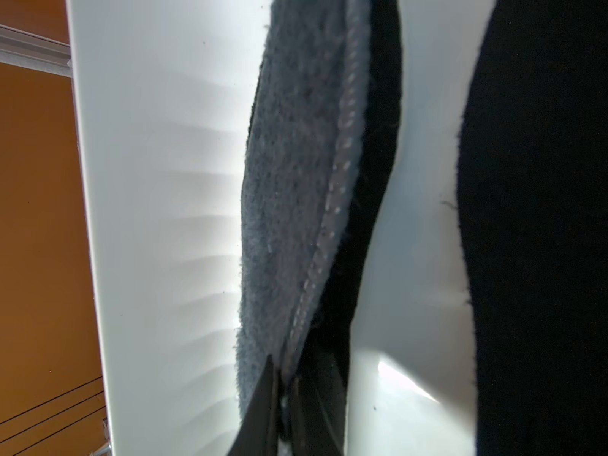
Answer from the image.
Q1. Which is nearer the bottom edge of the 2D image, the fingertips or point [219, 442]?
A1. point [219, 442]

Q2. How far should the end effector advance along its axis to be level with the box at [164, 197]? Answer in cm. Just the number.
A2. 5.8

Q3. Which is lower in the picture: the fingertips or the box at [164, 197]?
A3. the fingertips

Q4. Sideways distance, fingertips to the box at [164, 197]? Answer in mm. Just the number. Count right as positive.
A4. -62

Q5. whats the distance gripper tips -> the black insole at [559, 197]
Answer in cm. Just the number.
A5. 9.1

